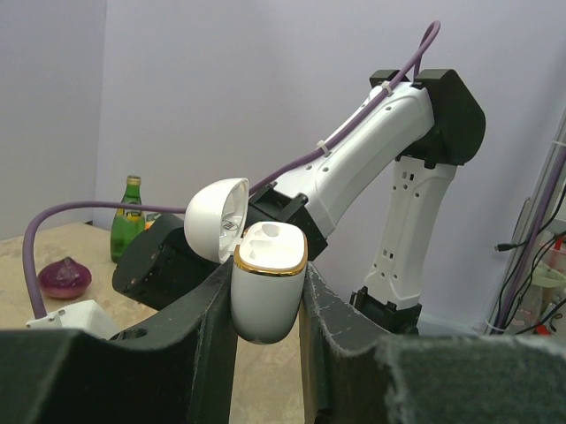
What distance is there between the charging case seen at (263,287) and point (49,223)? (Unit: cm) Just the number.
91.4

What distance is there between point (337,172) and point (483,260)? (Unit: cm) Just the number.
55.8

What distance is there between point (548,285) and point (502,136)? (Unit: cm) Just the number.
32.8

What distance is there between point (457,389) and point (140,281)? (Unit: cm) Just the number.
23.8

Ranking the charging case seen at (263,287) and point (483,260) by distance from the camera, which comes out farther?
point (483,260)

Determine whether point (548,285) is positioned at a distance of less than 50 cm from the camera. Reply YES or NO.
NO

Range to point (502,136)? (Unit: cm) Just the number.
66.7

Which is the more faraway one, point (49,223) or point (337,172)?
point (49,223)

